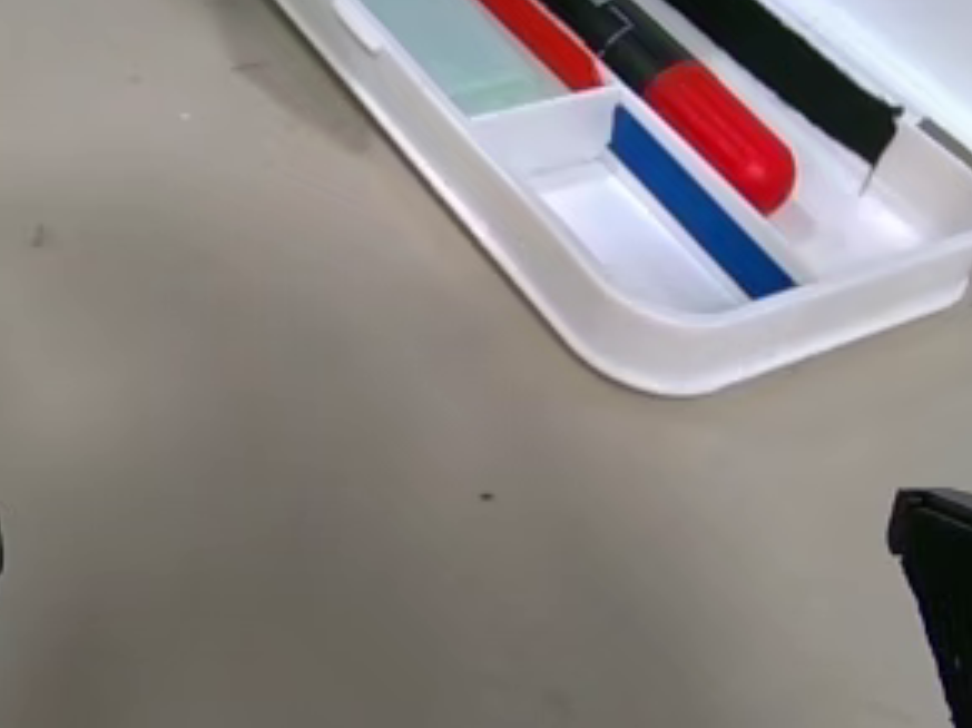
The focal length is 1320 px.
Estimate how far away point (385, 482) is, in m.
0.21
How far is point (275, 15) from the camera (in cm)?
29.4
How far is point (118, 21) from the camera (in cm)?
28.6
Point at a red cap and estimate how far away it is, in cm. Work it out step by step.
Pixel: (693, 101)
Edges: (661, 72), (787, 191)
Apparent size = √((787 - 661)² + (191 - 72)²) = 173 px
Actual size ≈ 3.5 cm
Distance = focal length × actual size / apparent size = 1320 × 3.5 / 173 = 26.7 cm
